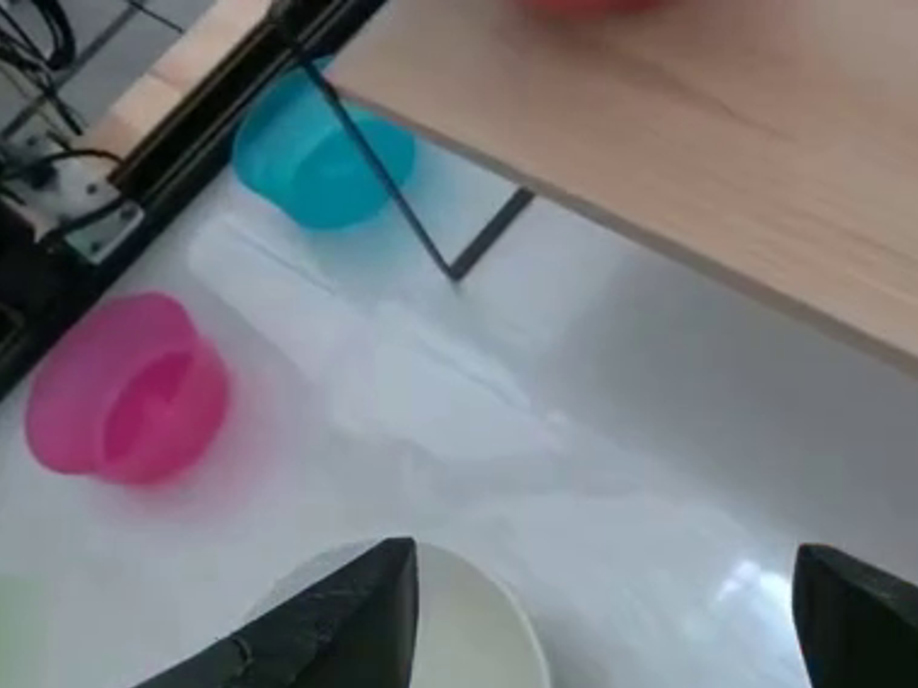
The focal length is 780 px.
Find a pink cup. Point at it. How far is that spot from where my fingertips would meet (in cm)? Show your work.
Where the fingertips would meet: at (613, 570), depth: about 10.9 cm
Pink cup: at (127, 408), depth: about 50.6 cm
Forward = object depth - fingertip depth = 50.6 - 10.9 = 39.7 cm
Right of the fingertips: about -27.8 cm
Down from the fingertips: about -3.7 cm
Distance = sqrt(forward^2 + right^2 + down^2) = sqrt(39.7^2 + (-27.8)^2 + (-3.7)^2) = 48.6 cm
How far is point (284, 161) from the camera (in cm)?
53.5
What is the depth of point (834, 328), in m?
0.235
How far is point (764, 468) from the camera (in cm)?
37.6
